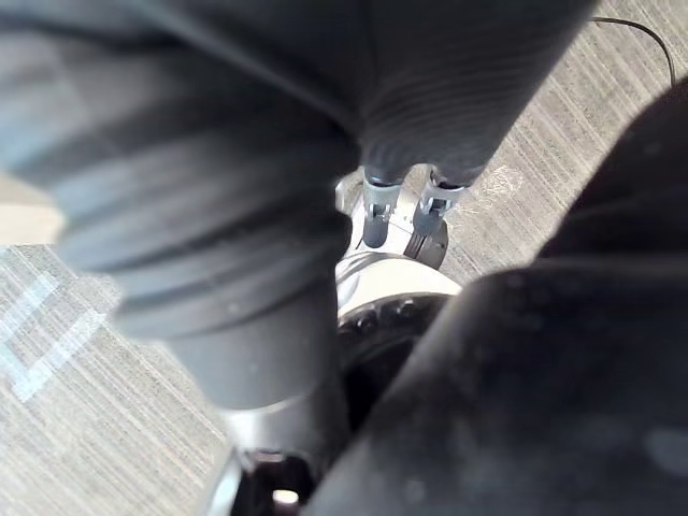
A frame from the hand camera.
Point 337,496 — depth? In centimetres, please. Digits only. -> 6.0
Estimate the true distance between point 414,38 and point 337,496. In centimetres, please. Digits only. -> 8.5
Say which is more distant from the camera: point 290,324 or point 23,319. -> point 23,319
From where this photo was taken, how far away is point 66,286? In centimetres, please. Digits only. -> 67.4
